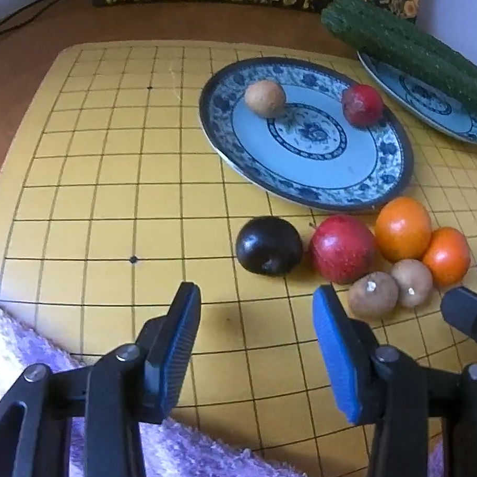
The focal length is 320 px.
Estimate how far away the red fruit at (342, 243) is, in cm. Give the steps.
Actual size ≈ 3.1 cm
Edge pixels: (342, 215), (342, 284)
Size in pixels = 284 - 215 = 69 px
Distance = focal length * actual size / size in pixels = 320 * 3.1 / 69 = 14.4 cm
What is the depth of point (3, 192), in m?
0.142
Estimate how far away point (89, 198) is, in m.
0.153
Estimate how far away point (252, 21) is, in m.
0.319
